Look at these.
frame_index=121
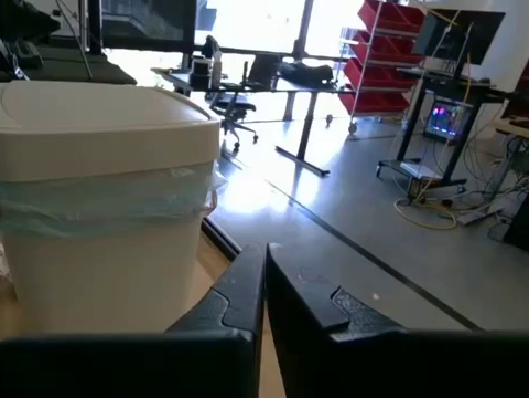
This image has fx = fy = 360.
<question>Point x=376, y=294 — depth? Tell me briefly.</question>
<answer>197 centimetres.</answer>
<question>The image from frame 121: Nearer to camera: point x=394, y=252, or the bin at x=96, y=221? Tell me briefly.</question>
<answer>The bin at x=96, y=221 is nearer the lens.</answer>
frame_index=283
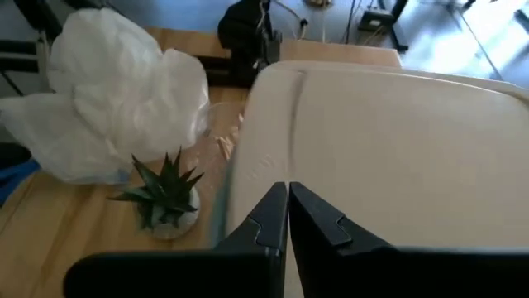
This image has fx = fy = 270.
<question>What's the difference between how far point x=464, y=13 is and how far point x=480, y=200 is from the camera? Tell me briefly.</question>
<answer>Depth difference is 232 centimetres.</answer>
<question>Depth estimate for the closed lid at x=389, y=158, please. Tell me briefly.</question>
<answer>Depth: 17 centimetres.</answer>
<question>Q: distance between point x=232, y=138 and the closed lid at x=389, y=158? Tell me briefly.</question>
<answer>Approximately 37 centimetres.</answer>
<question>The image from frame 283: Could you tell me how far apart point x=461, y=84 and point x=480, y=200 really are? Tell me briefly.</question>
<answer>approx 10 centimetres</answer>
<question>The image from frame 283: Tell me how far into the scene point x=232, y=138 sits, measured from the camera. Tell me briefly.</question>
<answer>That's 51 centimetres.</answer>
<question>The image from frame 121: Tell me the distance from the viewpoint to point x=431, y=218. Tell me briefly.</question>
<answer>299 centimetres.</answer>
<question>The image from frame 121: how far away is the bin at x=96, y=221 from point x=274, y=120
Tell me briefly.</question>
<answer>They're about 431 centimetres apart.</answer>
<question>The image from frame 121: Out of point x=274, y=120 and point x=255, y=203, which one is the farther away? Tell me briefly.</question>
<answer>Point x=274, y=120, I'd say.</answer>
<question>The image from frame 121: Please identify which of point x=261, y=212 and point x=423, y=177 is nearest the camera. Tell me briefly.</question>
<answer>Point x=261, y=212 is closer.</answer>
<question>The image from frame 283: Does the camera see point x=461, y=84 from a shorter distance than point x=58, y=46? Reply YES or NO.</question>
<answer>YES</answer>
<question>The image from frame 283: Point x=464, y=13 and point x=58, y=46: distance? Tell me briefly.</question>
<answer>322 centimetres</answer>
